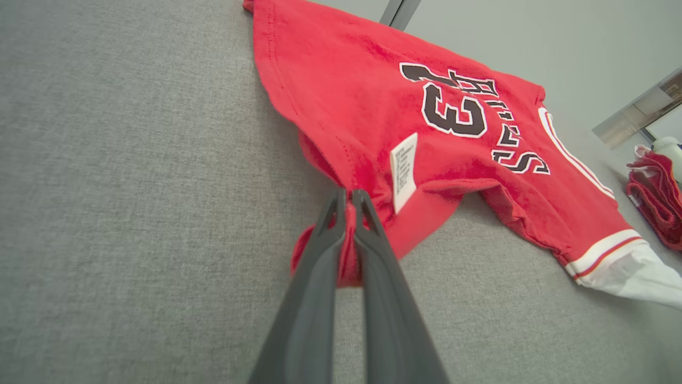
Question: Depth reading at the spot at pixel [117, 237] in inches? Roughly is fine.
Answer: 4 in

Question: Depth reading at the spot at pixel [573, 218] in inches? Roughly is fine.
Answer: 10 in

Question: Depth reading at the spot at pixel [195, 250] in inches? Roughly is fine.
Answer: 5 in

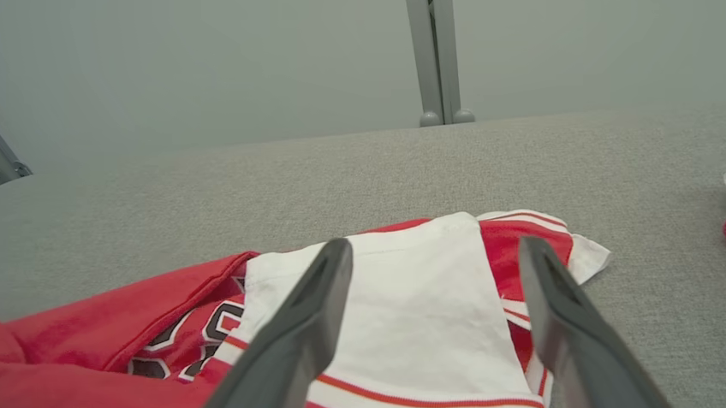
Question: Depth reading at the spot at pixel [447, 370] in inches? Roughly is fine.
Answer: 7 in

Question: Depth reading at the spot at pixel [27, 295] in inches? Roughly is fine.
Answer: 14 in

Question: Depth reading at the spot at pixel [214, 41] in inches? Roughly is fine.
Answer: 32 in

